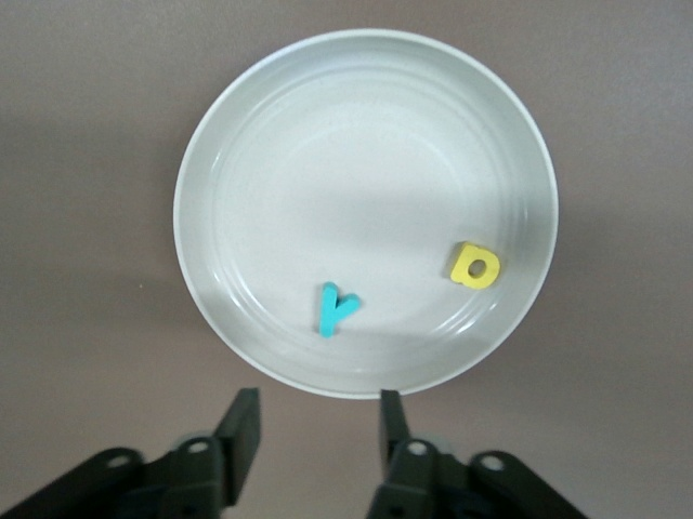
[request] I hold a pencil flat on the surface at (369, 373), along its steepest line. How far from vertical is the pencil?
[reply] 63 degrees
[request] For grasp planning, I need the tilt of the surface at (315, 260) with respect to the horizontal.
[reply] 1 degree
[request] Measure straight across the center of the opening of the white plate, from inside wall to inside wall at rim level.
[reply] 193 millimetres
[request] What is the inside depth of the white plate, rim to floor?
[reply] 20 millimetres
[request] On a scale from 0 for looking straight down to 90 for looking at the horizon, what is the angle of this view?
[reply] 20 degrees
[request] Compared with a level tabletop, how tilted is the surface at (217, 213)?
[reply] 29 degrees
